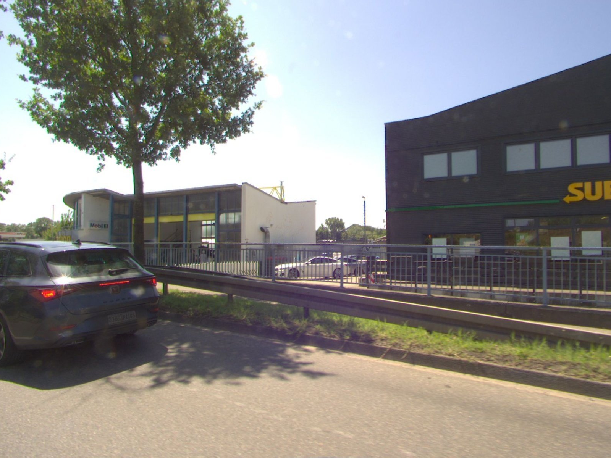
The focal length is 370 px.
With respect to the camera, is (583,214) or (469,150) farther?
(469,150)

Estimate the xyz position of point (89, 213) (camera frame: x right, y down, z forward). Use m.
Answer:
(-17.51, -1.21, 31.50)

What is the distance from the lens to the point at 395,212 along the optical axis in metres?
16.9

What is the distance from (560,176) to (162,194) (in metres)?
26.1

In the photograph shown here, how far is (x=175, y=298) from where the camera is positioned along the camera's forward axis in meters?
7.67

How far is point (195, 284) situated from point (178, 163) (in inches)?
173

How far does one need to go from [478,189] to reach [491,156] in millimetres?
1383

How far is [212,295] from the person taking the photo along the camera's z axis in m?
8.64

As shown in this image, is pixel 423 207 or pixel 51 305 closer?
pixel 51 305

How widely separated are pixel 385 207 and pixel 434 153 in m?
3.08

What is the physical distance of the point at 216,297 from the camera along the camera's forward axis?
8.39 meters

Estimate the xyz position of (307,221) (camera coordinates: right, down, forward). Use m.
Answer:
(0.22, -0.66, 34.43)

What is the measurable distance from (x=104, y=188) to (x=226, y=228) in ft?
35.2

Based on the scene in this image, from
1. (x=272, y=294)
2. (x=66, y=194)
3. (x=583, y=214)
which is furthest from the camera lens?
(x=66, y=194)

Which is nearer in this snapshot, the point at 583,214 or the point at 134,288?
the point at 134,288

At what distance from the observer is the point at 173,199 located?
98.9 feet

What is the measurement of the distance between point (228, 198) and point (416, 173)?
15096 millimetres

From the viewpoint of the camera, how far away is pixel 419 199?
16.3 meters

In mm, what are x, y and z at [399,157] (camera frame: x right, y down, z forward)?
(4299, -3126, 16888)

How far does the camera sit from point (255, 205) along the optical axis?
27440 millimetres

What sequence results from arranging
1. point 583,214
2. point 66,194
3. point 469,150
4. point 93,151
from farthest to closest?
point 66,194 → point 469,150 → point 583,214 → point 93,151

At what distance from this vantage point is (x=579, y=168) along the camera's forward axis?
13.5 metres

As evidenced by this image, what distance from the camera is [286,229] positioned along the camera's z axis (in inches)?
1227
